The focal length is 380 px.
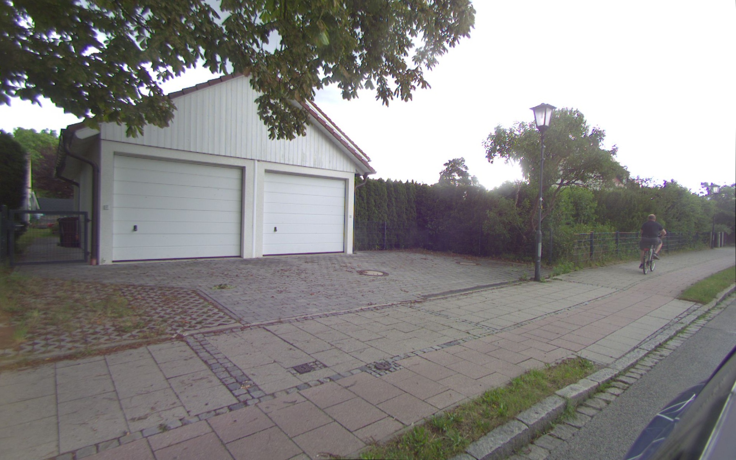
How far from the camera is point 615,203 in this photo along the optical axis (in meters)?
16.5

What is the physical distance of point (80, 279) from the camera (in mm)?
6346

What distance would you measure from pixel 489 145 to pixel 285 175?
7.95 metres

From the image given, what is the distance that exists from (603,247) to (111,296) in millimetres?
14231

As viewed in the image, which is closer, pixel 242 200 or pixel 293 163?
pixel 242 200

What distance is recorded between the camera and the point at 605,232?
1445 centimetres

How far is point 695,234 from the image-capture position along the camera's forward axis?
2194cm

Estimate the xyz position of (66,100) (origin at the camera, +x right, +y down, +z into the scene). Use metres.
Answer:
(-3.62, -1.47, 4.63)

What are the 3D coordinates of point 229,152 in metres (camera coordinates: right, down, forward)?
(-3.32, -1.74, 9.45)

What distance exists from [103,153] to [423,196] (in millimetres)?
11470

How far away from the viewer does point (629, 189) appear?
18.0 m

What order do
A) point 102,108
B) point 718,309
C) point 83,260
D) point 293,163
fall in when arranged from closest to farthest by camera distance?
point 102,108 < point 718,309 < point 83,260 < point 293,163

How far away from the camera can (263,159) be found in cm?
1007

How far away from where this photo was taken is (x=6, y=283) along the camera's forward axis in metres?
5.47

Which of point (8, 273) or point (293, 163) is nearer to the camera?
point (8, 273)

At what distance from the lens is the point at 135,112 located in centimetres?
474

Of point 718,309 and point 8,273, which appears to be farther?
point 718,309

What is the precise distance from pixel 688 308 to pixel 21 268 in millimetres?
12205

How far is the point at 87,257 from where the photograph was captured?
780cm

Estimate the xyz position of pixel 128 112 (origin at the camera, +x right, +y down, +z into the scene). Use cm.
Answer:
(-303, -141, 491)

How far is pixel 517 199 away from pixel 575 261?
10.5 feet

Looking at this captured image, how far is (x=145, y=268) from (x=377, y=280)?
471cm

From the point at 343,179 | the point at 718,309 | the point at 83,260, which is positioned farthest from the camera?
the point at 343,179
